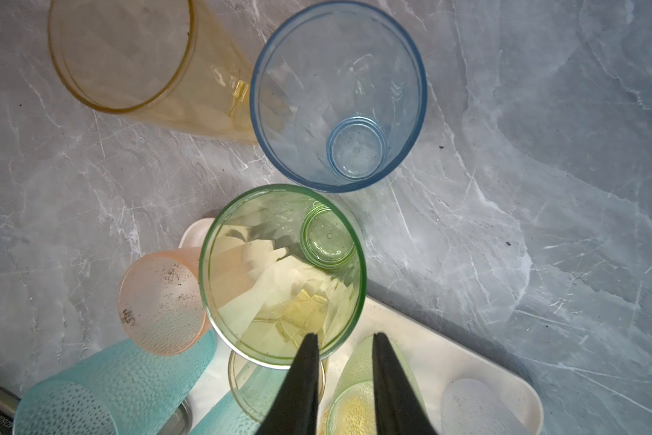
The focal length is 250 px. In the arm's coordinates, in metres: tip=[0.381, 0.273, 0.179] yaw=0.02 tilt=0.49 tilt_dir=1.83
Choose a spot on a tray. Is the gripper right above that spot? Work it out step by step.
Tray: pixel (442, 362)
Going straight down, the gripper lands at: (353, 318)
Gap right in the picture ≈ 0.073 m
Gap up in the picture ≈ -0.095 m
Picture right, in the arm's axes = (cos(yaw), sin(yaw)) = (cos(0.02), sin(0.02)) = (1.000, 0.020)
Picture up, in the arm's axes = (-sin(yaw), cos(yaw)) = (-0.020, 1.000)
Move = gap right × picture right + gap up × picture up = 0.073 × (1.000, 0.020) + (-0.095) × (-0.020, 1.000) = (0.075, -0.094) m
Target = tip + move = (0.381, 0.273) + (0.075, -0.094) = (0.456, 0.179) m
Distance to move = √(0.075² + (-0.094)²) = 0.120 m
Lined up (within 0.02 m)? 0.120 ≥ 0.02, so no
